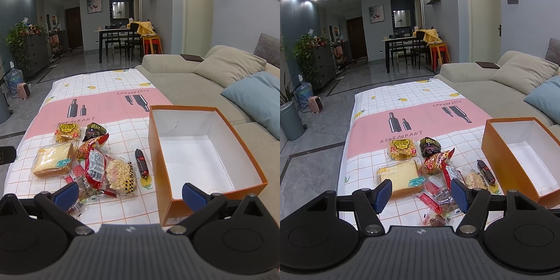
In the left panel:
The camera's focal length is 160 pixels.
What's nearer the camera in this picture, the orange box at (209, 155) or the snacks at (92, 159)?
The snacks
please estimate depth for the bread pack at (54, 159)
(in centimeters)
Roughly 38.3 centimeters
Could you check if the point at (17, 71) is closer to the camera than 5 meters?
Yes
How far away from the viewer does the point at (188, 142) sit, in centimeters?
Roughly 49.0 centimeters
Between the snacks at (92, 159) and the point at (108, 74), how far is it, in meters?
Roughly 0.863 meters
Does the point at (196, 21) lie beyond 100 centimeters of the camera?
Yes
